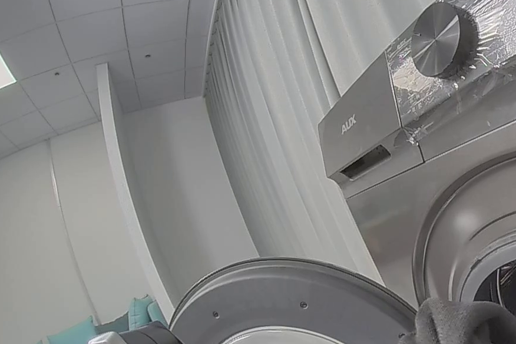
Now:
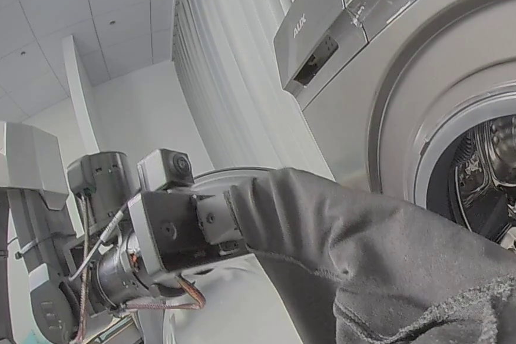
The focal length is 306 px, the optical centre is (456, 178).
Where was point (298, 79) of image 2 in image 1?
[345, 172]
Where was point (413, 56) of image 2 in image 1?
[469, 181]
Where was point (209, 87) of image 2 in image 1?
[239, 130]
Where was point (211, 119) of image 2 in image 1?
[239, 160]
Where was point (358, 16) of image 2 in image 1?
[414, 136]
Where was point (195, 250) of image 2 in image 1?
moved
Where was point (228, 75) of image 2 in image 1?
[259, 122]
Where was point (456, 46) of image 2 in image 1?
[514, 181]
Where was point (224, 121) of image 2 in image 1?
[252, 164]
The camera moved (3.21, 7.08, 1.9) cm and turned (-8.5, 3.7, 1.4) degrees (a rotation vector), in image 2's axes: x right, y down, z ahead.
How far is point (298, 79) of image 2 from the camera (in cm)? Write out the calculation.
In image 1: (345, 172)
Lens distortion: too large to triangulate
Depth by eye: about 37.9 cm
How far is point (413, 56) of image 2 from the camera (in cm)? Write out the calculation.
In image 1: (469, 181)
Lens distortion: too large to triangulate
Depth by eye: about 26.5 cm
